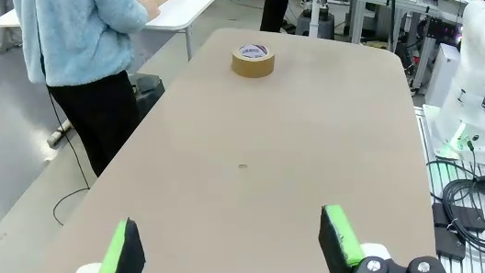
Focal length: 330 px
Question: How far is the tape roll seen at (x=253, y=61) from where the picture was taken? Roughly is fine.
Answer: About 80 cm

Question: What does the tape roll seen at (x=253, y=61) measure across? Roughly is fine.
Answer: About 10 cm

